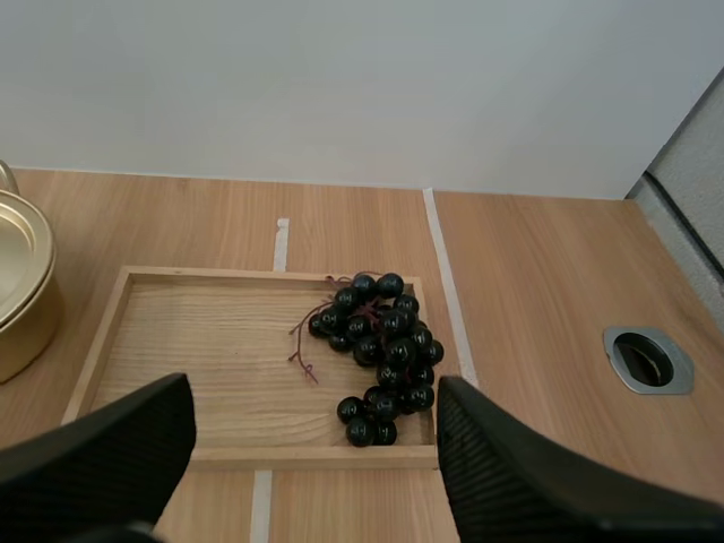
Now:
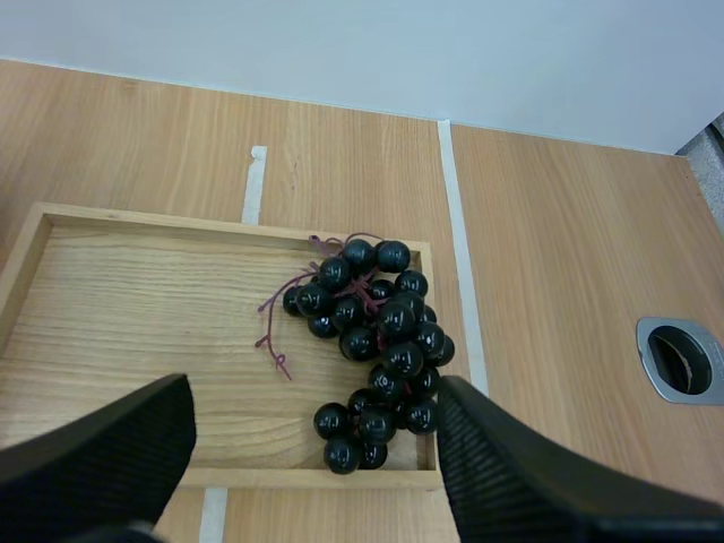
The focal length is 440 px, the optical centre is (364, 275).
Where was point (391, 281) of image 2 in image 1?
[391, 304]
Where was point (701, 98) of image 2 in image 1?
[630, 154]
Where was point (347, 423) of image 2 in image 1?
[363, 410]
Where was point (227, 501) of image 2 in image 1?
[272, 479]
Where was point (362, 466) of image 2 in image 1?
[377, 441]
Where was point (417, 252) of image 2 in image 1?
[411, 284]
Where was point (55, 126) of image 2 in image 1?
[132, 214]
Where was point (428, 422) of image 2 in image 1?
[425, 400]
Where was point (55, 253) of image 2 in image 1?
[136, 302]
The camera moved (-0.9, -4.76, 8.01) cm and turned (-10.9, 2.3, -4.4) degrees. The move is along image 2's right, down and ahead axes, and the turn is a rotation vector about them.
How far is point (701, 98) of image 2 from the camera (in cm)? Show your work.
In image 1: (630, 154)
Lens distortion: small
Corrected for the turn = (630, 154) rotated by (10.9, -2.3, 4.4) degrees = (636, 84)
Parallax in x = 636 − 701 = -65 px
Pixels from centre = 636 − 364 = 272 px
Depth = (focal length × move right − pixels from centre × move ahead) / parallax = (440 × (-0.9) − 272 × 8.01) / (-65) = (-396 − 2178.72) / (-65) = -2574.72 / (-65) = 39.6 cm
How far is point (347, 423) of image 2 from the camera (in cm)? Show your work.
In image 1: (363, 410)
Lens distortion: small
Corrected for the turn = (363, 410) rotated by (10.9, -2.3, 4.4) degrees = (339, 322)
Parallax in y = 322 − 423 = -101 px
Pixels from centre = 322 − 275 = 47 px
Depth = (focal length × move down − pixels from centre × move ahead) / parallax = (440 × (-4.76) − 47 × 8.01) / (-101) = (-2094.4 − 376.47) / (-101) = -2470.87 / (-101) = 24.5 cm
